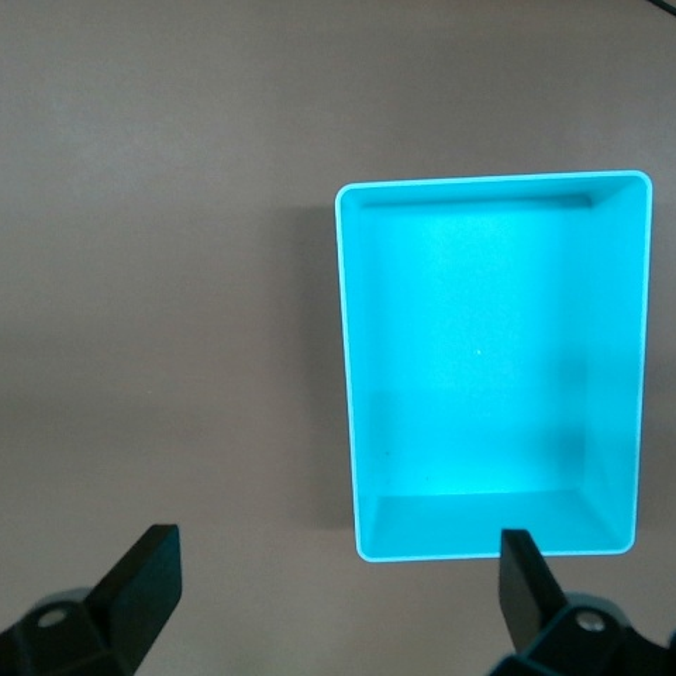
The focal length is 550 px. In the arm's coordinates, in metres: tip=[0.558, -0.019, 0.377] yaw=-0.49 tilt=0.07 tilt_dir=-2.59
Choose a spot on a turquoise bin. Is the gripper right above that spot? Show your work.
Turquoise bin: at (495, 289)
Spot straight below the gripper: (378, 334)
Gap right in the image: about 0.113 m
Gap up in the image: about 0.042 m
Image right, in the arm's axes = (cos(yaw), sin(yaw)) = (cos(-0.49), sin(-0.49)) = (0.882, -0.471)
Image up, in the arm's axes = (-sin(yaw), cos(yaw)) = (0.471, 0.882)
Move = gap right * image right + gap up * image up = 0.113 * (0.882, -0.471) + 0.042 * (0.471, 0.882) = (0.119, -0.016) m
Goal = tip + move = (0.558, -0.019) + (0.119, -0.016) = (0.677, -0.035) m
Length of the move = sqrt(0.119^2 + (-0.016)^2) = 0.120 m
Lined up (within 0.02 m)? 0.120 >= 0.02, so no
